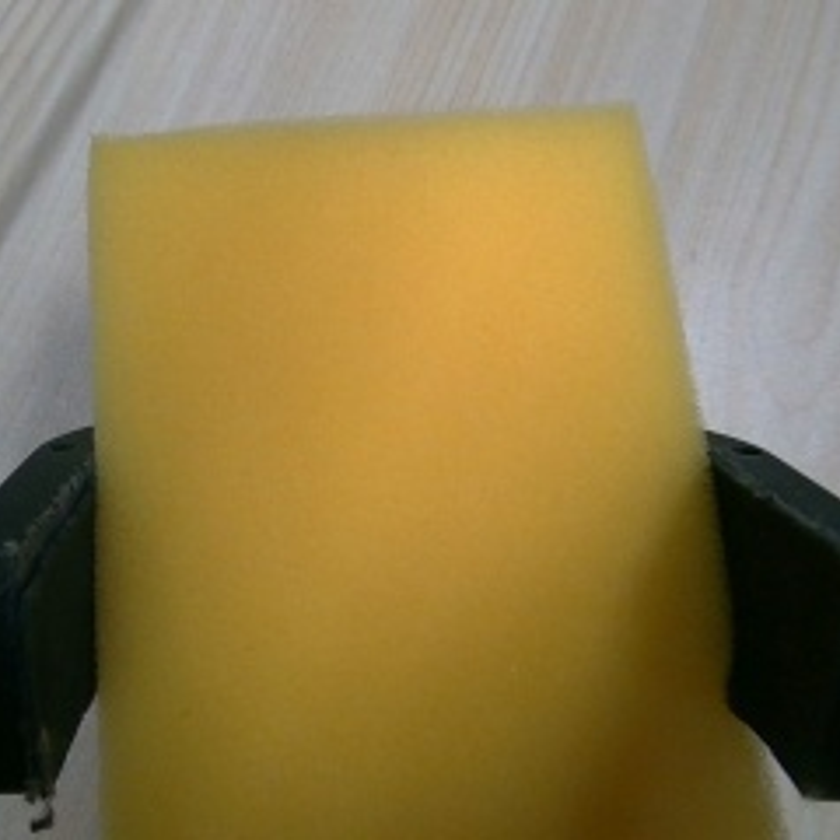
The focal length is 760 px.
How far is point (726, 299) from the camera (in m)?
0.147
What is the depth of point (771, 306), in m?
0.147
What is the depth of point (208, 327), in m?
0.085
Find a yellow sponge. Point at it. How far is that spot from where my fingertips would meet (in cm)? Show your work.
Where the fingertips would meet: pixel (390, 470), depth ≈ 11.4 cm
Yellow sponge: pixel (414, 621), depth ≈ 7.8 cm
Forward = object depth - fingertip depth = 7.8 - 11.4 = -3.6 cm
Right of the fingertips ≈ 0.0 cm
Down from the fingertips ≈ 1.3 cm
Straight-line distance = sqrt(forward^2 + right^2 + down^2) = sqrt((-3.6)^2 + 0.0^2 + 1.3^2) = 3.8 cm
